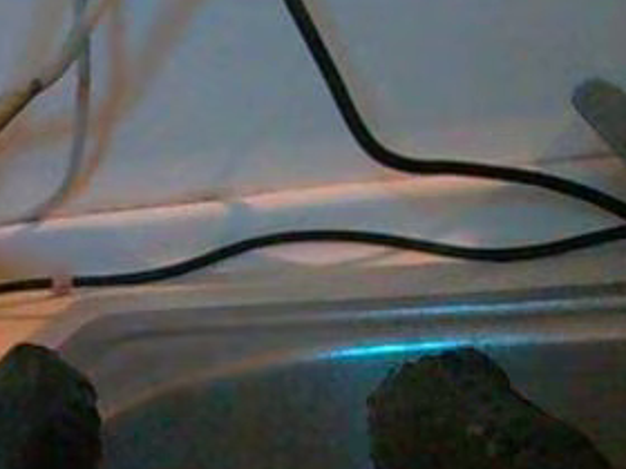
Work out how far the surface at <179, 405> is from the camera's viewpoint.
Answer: 33.1 cm
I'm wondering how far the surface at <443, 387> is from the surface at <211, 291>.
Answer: 32.0 cm
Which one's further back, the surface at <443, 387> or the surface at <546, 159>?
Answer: the surface at <546, 159>
